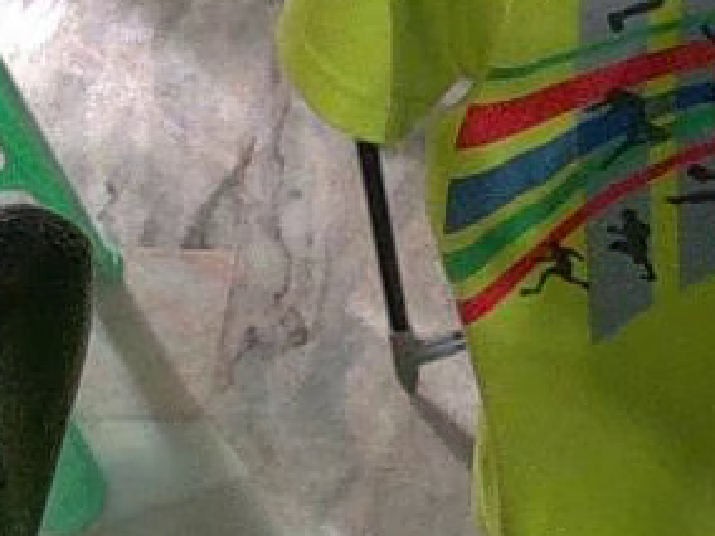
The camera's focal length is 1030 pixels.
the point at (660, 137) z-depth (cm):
35.6
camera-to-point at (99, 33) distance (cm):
126.0
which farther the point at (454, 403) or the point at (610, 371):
point at (454, 403)
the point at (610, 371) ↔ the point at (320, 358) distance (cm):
51.1
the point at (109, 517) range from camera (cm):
85.1
